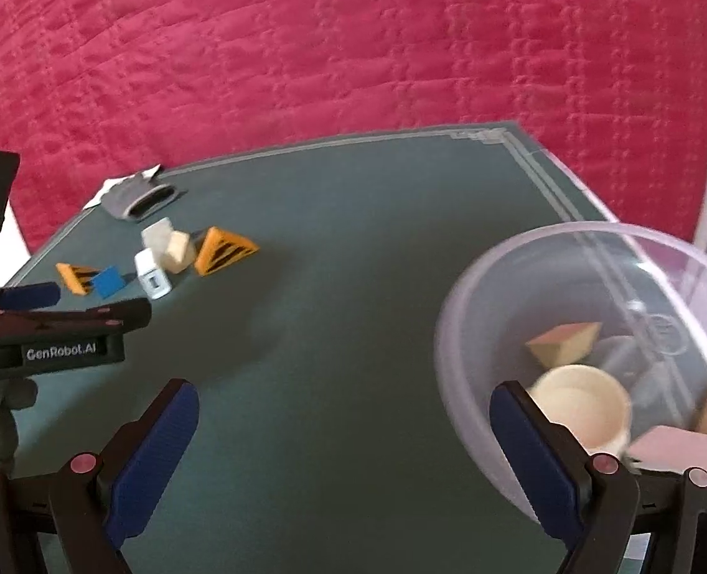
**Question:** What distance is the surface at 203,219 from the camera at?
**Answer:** That's 42.9 centimetres.

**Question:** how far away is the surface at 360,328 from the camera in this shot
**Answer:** About 24.9 centimetres from the camera.

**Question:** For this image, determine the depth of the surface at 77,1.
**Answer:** That's 44.2 centimetres.

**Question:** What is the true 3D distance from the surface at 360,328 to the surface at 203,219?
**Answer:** The distance is about 27.7 centimetres.

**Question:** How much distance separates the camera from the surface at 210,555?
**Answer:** About 14.0 centimetres.

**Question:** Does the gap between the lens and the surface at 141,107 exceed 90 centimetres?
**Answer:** no

